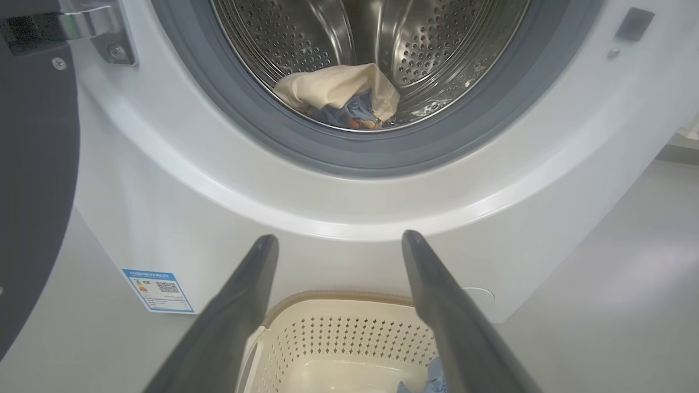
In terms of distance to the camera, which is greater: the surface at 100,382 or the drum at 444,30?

the drum at 444,30

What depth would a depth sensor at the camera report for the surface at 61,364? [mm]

Close to 388mm.

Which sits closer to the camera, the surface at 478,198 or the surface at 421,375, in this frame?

Pretty sure it's the surface at 478,198.

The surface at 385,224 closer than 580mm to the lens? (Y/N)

Y

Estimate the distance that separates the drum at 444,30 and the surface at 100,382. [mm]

Close to 811mm.

